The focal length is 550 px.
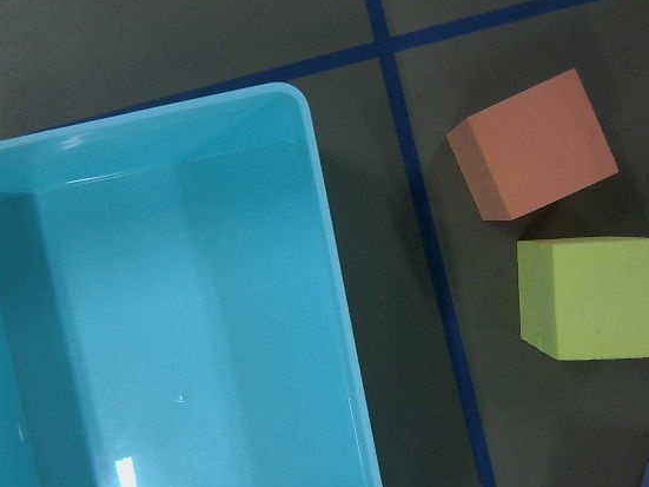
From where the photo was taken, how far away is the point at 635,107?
0.348m

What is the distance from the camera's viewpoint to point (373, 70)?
35.0 cm

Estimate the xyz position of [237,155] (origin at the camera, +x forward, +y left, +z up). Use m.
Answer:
(0.351, 0.056, 0.057)

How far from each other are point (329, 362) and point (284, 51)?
203 millimetres

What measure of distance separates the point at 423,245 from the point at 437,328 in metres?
0.055

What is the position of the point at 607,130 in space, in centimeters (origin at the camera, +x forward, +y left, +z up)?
(34.9, -17.8, 7.1)

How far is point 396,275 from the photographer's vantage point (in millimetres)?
355

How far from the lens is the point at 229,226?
0.354m

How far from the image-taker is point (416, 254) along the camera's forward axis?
0.354 m

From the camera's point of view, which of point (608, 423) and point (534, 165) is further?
point (608, 423)

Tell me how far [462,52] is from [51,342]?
327 millimetres

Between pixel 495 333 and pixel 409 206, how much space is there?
9.9 cm

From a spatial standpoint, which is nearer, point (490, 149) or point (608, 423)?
point (490, 149)

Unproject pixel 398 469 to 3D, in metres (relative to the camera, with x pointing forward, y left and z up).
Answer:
(0.362, -0.049, -0.150)

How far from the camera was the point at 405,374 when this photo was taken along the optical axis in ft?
1.175

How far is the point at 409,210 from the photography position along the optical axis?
0.353m

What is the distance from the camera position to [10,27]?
1.157 ft

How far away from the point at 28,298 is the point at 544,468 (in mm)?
358

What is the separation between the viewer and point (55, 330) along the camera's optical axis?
0.358 metres

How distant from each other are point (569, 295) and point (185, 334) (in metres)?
0.233

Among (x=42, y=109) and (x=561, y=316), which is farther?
(x=42, y=109)
